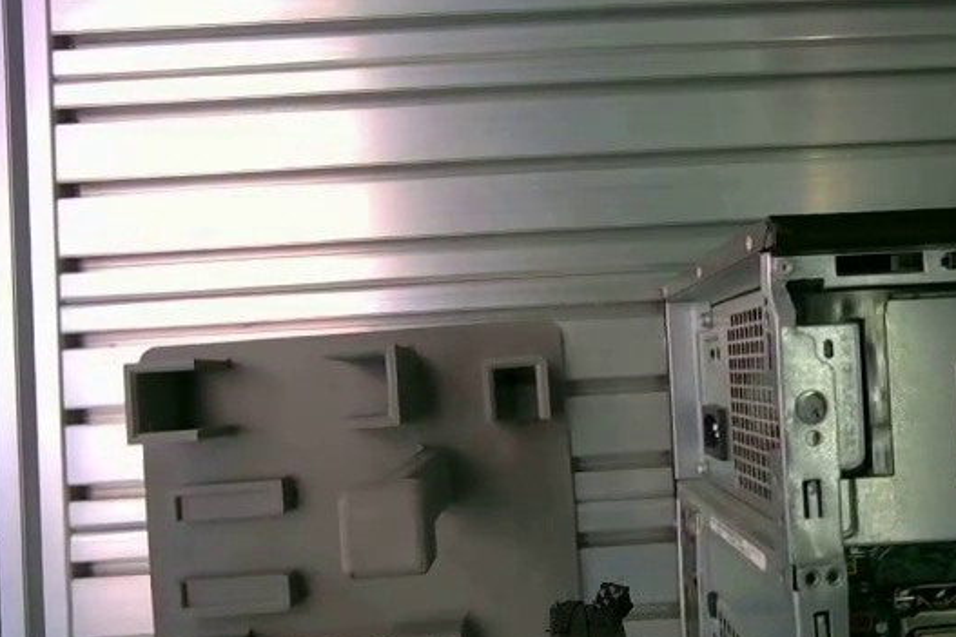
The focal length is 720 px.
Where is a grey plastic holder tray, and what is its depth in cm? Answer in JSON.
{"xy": [363, 492], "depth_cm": 23.1}
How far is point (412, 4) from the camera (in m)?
0.38
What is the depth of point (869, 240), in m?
0.21
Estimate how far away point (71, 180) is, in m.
0.38
